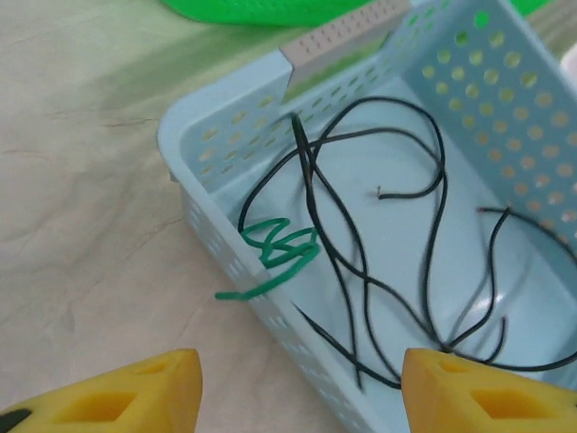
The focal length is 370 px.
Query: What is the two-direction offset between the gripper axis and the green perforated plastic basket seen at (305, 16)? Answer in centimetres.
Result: Right 0.5 centimetres, up 9.2 centimetres
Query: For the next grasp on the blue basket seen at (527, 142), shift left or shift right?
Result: Right
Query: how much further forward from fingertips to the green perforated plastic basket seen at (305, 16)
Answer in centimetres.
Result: Approx. 23.1 centimetres
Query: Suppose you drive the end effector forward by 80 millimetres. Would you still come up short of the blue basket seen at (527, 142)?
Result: Yes
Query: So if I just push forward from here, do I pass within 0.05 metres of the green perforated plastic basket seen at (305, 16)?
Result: No
